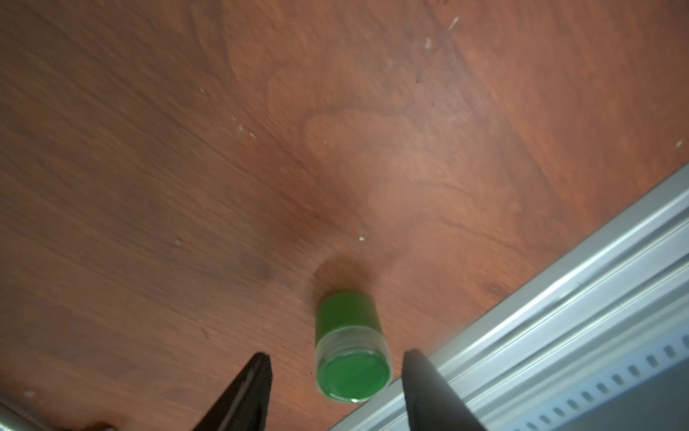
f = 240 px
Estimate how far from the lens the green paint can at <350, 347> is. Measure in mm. 100mm
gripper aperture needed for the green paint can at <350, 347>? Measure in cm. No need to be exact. 3cm
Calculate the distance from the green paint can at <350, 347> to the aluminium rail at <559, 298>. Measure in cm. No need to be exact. 13cm
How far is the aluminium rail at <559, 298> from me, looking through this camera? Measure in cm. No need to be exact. 14cm
